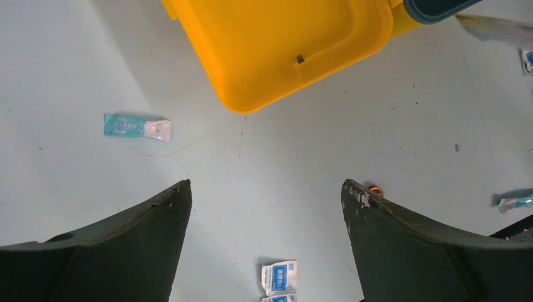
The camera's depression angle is 79°.
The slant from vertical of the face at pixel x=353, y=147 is 90°.
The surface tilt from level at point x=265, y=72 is 16°.
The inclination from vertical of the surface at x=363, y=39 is 45°.
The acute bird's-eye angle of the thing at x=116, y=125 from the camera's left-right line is 7°.
